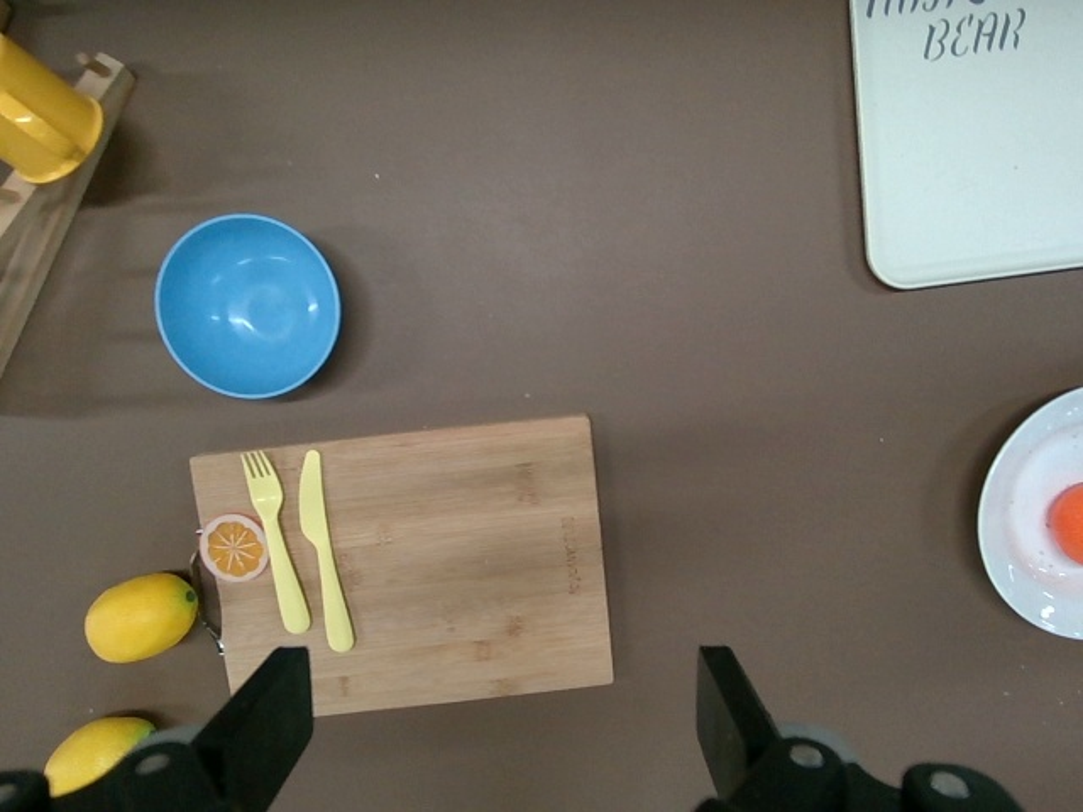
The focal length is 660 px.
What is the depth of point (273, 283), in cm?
51.7
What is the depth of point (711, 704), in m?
0.13
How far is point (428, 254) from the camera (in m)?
0.53
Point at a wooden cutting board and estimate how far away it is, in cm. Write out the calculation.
Position in the image: (457, 542)
Opposite edges: (202, 592), (601, 549)
Apparent size = sqrt((601 - 202)**2 + (592 - 549)**2) = 401 px
Physical size ~ 34.1 cm
Depth = focal length * physical size / apparent size = 660 * 34.1 / 401 = 56.1 cm
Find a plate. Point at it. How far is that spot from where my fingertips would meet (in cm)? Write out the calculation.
Where the fingertips would meet: pixel (505, 661), depth ~ 16.4 cm
Plate: pixel (1022, 526), depth ~ 57.0 cm
Forward = object depth - fingertip depth = 57.0 - 16.4 = 40.6 cm
Right of the fingertips ~ 42.8 cm
Down from the fingertips ~ 3.8 cm
Distance = sqrt(forward**2 + right**2 + down**2) = sqrt(40.6**2 + 42.8**2 + 3.8**2) = 59.1 cm
